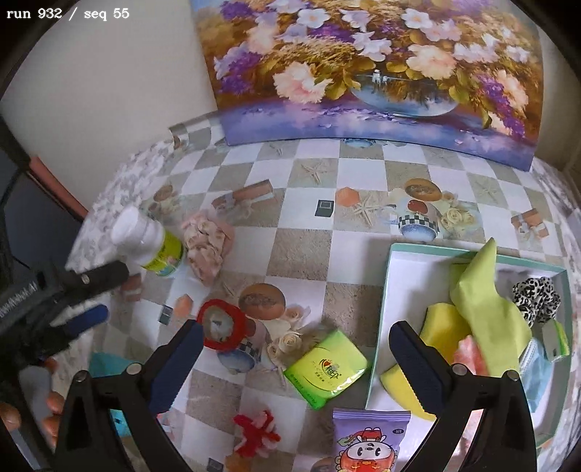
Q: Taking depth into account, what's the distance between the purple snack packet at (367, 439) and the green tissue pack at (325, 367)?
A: ~7.2 cm
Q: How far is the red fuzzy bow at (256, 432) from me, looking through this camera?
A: Looks like 15.0 cm.
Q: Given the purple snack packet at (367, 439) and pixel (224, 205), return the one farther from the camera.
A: Looks like pixel (224, 205).
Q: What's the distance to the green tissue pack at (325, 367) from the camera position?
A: Approximately 16.6 cm.
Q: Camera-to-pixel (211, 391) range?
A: It's about 19.4 cm away.
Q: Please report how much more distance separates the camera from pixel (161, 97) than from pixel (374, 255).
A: Something like 13.9 cm.
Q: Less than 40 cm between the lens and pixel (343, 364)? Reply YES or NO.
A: YES
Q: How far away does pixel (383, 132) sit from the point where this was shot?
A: Roughly 28.4 cm.
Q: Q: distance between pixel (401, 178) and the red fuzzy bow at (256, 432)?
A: Just about 33.1 cm.
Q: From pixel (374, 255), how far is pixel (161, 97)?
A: My estimate is 57.1 cm.
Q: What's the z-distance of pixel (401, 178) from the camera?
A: About 25.8 cm from the camera.
